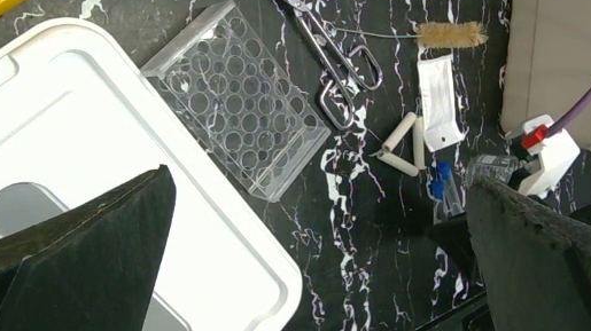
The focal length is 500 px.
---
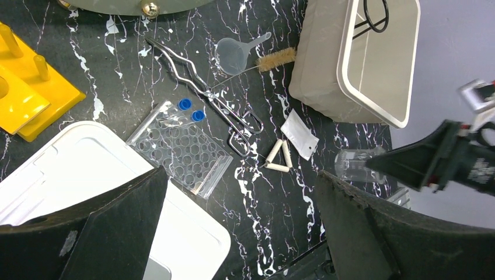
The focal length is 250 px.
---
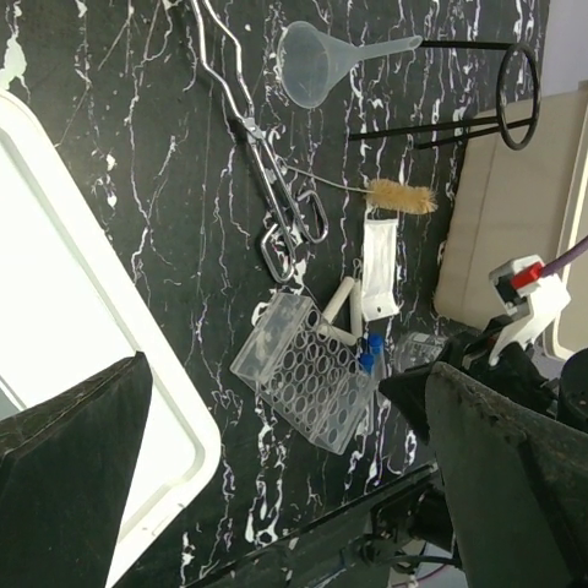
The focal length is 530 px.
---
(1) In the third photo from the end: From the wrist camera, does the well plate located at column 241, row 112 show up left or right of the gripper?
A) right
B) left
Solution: B
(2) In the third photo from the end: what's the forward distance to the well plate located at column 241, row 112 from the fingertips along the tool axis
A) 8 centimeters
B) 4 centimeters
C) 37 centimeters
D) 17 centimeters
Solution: D
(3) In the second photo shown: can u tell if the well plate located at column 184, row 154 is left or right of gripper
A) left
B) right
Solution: A
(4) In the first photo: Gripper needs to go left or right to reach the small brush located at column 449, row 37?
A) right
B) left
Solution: A
